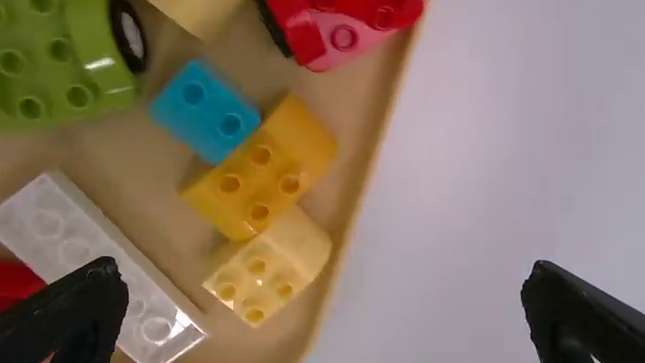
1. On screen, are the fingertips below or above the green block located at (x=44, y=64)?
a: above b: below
b: below
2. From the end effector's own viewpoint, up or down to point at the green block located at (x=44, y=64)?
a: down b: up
b: up
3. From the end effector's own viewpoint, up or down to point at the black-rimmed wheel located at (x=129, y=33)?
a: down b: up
b: up
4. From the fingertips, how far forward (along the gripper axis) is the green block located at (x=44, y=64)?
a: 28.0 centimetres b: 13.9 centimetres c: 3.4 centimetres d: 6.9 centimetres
d: 6.9 centimetres
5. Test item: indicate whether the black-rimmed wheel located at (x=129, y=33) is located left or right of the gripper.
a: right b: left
b: left
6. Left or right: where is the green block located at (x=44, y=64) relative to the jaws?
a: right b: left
b: left
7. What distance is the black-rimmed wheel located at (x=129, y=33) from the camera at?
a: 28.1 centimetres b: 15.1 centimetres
b: 15.1 centimetres
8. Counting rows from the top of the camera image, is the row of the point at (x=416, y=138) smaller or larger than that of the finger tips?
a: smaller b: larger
a: smaller
